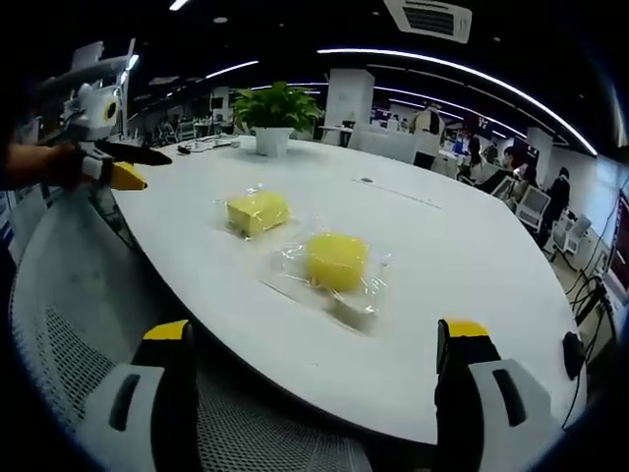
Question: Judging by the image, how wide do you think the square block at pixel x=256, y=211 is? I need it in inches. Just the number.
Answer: 4.0

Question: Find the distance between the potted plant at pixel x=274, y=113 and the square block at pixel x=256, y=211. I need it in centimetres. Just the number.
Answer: 58.4

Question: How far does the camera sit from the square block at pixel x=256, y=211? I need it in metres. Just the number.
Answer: 0.313

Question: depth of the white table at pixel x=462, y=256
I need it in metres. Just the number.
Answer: 0.325

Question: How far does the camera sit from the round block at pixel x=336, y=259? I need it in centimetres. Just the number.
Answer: 24.1

